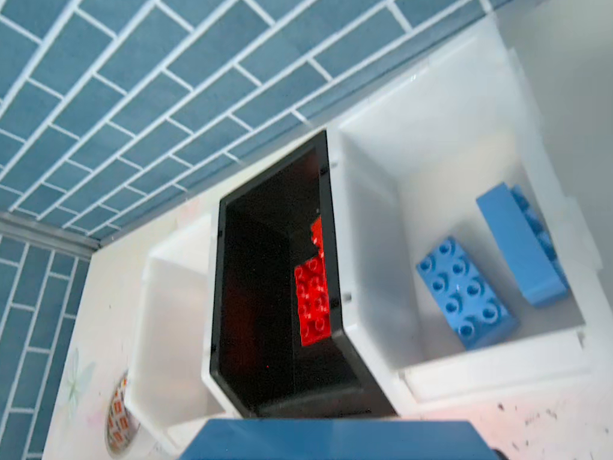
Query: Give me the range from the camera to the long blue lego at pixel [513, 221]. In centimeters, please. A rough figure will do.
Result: About 23cm.
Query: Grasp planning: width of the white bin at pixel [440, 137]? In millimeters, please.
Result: About 120mm.
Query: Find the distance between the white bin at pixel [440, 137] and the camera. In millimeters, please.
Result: About 294mm.
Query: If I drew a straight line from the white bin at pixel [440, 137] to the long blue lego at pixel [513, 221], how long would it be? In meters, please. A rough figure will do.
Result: About 0.09m.
